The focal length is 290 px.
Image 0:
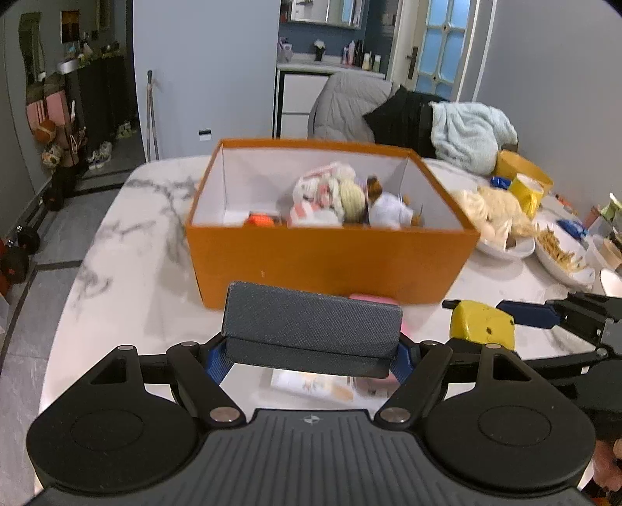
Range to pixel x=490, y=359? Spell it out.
Three inches

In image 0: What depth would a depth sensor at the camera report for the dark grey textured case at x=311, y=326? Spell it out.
Four inches

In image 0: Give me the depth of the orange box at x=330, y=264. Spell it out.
Ten inches

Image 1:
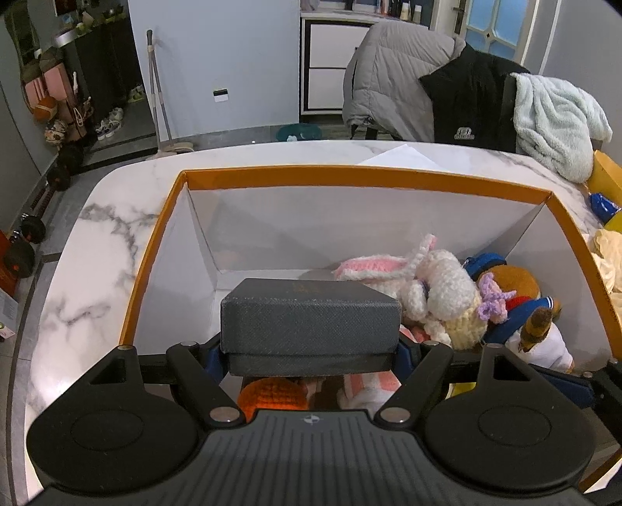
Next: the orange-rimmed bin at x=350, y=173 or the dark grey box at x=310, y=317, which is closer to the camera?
The dark grey box

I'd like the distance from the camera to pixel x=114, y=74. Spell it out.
Seventy inches

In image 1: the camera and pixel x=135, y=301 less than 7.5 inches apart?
Yes

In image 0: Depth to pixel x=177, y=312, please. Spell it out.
Eleven inches

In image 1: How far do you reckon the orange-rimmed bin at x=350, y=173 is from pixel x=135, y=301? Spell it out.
Five inches

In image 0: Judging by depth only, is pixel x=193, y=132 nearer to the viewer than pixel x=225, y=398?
No

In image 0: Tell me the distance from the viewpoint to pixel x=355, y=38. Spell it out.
Sixty-nine inches

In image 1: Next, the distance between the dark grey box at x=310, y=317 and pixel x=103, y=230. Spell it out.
Twelve inches

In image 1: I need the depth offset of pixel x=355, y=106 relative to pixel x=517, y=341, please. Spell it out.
Twenty-one inches

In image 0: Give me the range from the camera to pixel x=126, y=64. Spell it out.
Eighty-two inches

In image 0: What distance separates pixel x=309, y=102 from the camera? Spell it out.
Sixty-five inches

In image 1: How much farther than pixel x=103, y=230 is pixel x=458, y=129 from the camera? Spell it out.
Twelve inches

